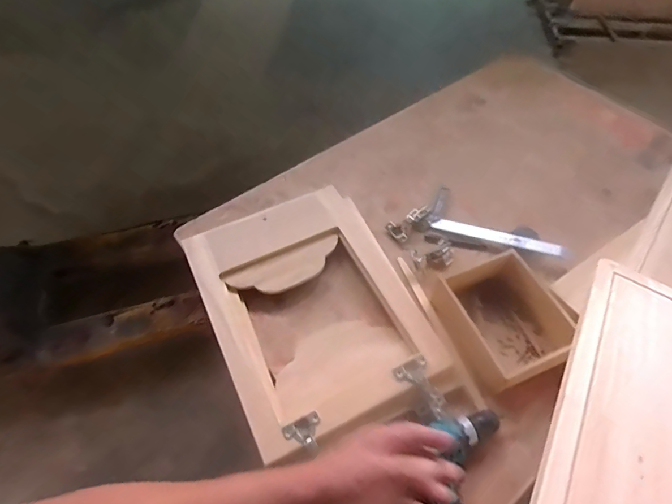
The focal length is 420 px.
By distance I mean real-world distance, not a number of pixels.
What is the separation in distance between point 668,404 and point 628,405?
0.056m

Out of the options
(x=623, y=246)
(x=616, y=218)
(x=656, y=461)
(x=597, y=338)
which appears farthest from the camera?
(x=616, y=218)

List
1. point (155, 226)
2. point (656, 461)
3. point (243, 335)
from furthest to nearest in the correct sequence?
1. point (155, 226)
2. point (243, 335)
3. point (656, 461)

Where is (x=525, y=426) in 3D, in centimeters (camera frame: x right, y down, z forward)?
(29.1, 26.9, 64.6)

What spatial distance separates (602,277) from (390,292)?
1.199ft

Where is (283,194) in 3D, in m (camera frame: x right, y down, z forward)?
(-0.127, -0.139, 1.005)

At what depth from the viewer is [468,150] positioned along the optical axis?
1093mm

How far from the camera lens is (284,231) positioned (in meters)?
0.892

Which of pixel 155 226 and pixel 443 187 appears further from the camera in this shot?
pixel 155 226

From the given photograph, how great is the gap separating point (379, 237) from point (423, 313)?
0.669 ft

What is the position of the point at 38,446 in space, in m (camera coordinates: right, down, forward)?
(-1.023, 0.668, 1.443)

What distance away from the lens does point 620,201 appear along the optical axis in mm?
988

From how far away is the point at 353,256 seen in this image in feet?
2.925

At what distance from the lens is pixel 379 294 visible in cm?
84.5

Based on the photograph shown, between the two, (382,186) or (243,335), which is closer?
(243,335)

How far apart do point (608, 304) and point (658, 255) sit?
35.2 centimetres

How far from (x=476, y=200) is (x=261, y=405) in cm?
67.7

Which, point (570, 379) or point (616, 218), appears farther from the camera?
point (616, 218)

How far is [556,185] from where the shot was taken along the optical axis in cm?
102.8

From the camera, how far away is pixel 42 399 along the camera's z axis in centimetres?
146.1

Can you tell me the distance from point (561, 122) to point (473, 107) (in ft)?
0.800

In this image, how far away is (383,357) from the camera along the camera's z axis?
29.31 inches

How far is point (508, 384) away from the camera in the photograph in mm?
659
